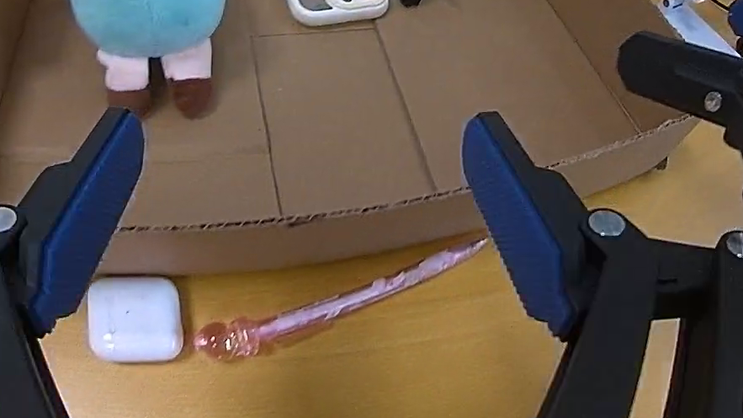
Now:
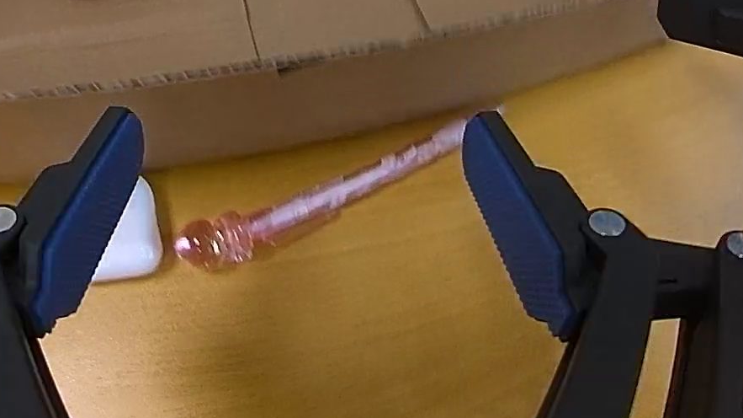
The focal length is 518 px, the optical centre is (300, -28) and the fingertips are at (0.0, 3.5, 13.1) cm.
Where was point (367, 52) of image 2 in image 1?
[361, 212]
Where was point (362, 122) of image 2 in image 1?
[361, 250]
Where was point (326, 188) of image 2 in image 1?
[324, 303]
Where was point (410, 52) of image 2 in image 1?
[399, 210]
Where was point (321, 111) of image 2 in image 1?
[324, 247]
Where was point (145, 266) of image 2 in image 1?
[167, 354]
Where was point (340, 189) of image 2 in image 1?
[335, 304]
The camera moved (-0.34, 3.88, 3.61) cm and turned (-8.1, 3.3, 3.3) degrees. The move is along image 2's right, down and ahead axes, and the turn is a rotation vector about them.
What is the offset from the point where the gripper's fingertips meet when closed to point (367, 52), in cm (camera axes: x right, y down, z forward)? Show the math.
In image 1: (361, 212)
Lens distortion: too large to triangulate
Estimated depth ≈ 15.1 cm
Right of the camera = (x - centre x) · depth / focal length = (367 - 300) · 15.1 / 518 = 2.0 cm
Down from the camera = (y - centre y) · depth / focal length = (52 - (-28)) · 15.1 / 518 = 2.3 cm
From the fingertips = (right, down, depth) - fingertips = (2.0, 2.3, 15.1) - (0.0, 3.5, 13.1) = (2.0, -1.2, 2.0) cm
Would the fingertips close on that exact spot? no
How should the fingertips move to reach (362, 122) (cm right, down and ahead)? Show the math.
In image 1: (361, 250)
Lens distortion: too large to triangulate
Estimated depth ≈ 20.4 cm
Right of the camera ≈ 2.5 cm
Down from the camera ≈ 6.1 cm
From the fingertips = (right, down, depth) - fingertips = (2.5, 6.1, 20.4) - (0.0, 3.5, 13.1) = (2.5, 2.6, 7.3) cm
Would the fingertips close on that exact spot? no
